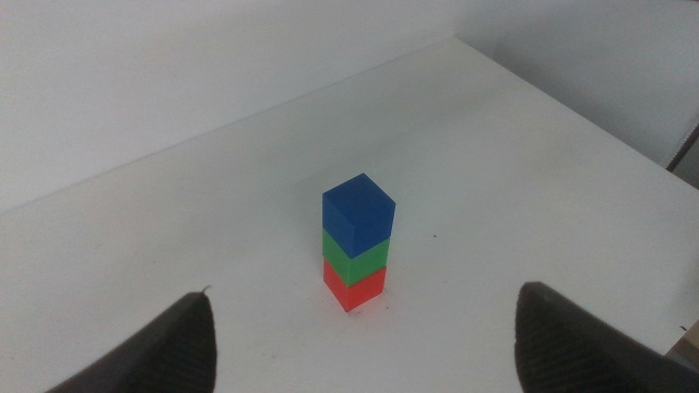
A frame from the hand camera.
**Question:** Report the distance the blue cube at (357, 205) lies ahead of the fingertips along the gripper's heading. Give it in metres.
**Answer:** 0.314 metres

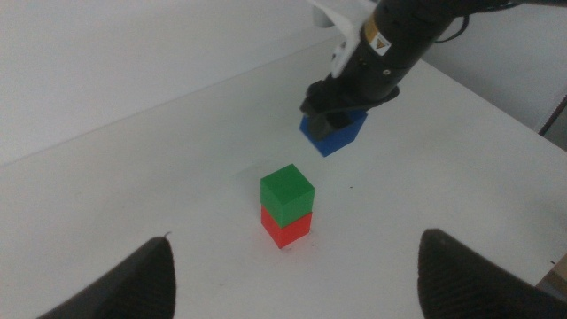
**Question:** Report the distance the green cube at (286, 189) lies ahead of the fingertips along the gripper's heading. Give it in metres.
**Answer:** 0.340 metres

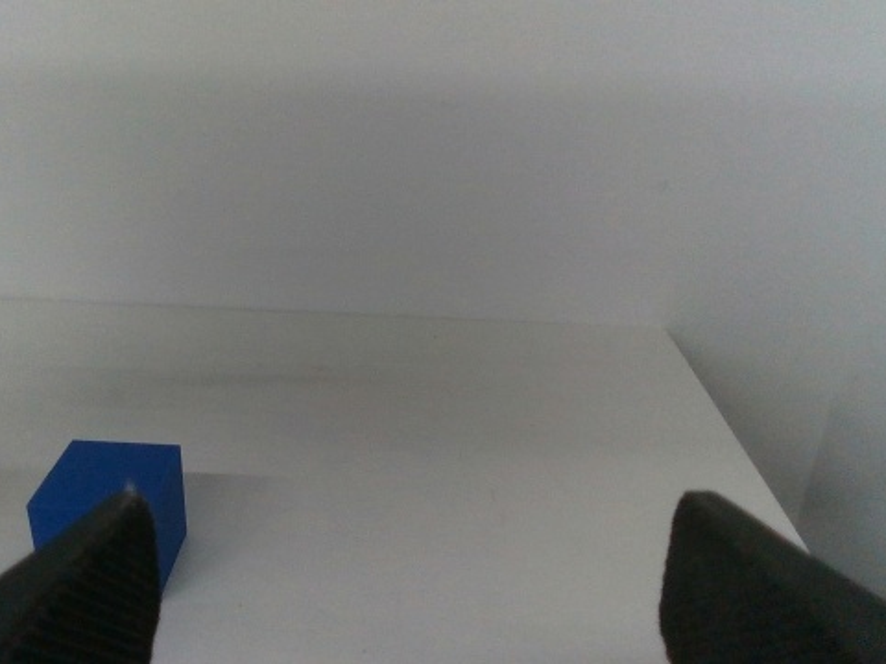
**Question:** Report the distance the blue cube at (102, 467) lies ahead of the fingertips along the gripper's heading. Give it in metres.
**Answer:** 0.227 metres

